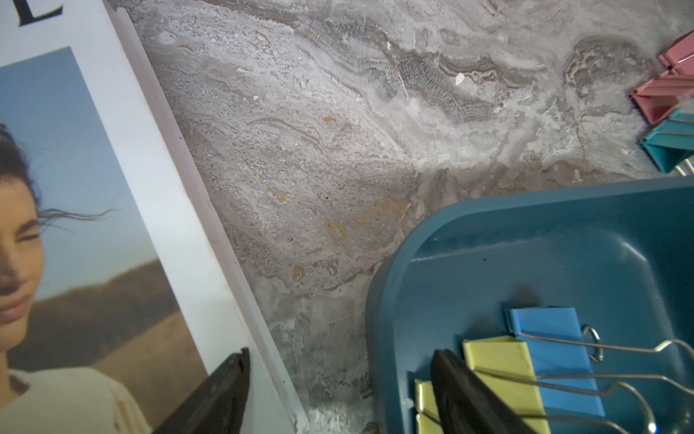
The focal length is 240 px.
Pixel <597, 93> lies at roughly 212 mm from the camera.
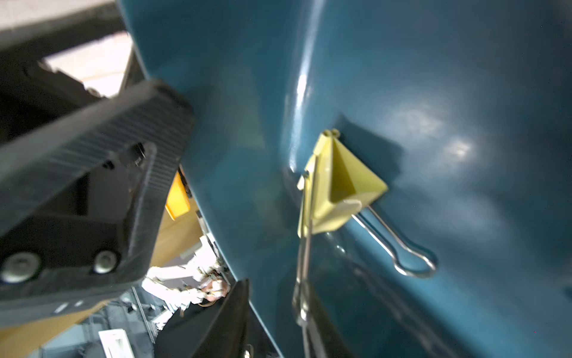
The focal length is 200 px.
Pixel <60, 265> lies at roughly 60 mm from the camera.
